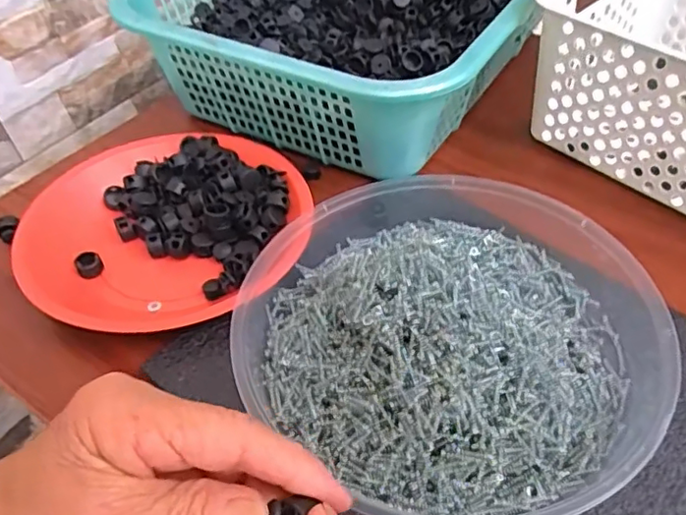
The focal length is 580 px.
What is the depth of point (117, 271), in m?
0.397
